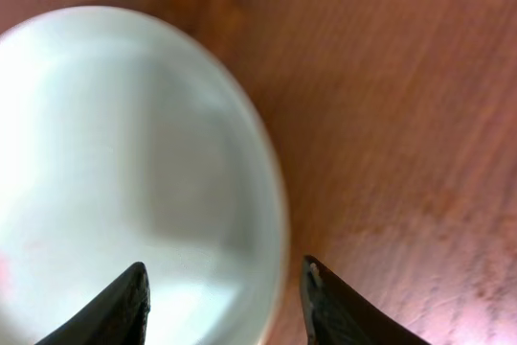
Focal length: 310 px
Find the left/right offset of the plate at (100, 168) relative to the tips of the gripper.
5.8 centimeters left.

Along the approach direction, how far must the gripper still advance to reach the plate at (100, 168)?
7.0 centimeters.

